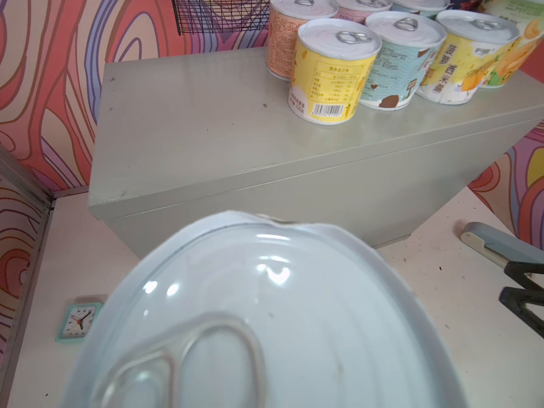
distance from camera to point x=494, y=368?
45.3 cm
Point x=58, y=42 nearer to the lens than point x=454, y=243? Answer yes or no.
yes
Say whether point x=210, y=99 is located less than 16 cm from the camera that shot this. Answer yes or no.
no
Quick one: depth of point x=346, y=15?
25.9 cm
